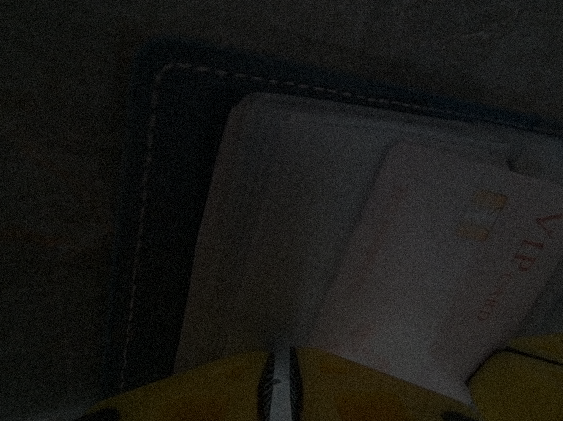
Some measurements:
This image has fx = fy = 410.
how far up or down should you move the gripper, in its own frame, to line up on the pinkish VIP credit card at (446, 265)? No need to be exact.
21 mm up in the tool frame.
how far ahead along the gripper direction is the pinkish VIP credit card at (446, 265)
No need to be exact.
About 10 mm.
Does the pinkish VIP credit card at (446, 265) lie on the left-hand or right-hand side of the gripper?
The pinkish VIP credit card at (446, 265)? right.
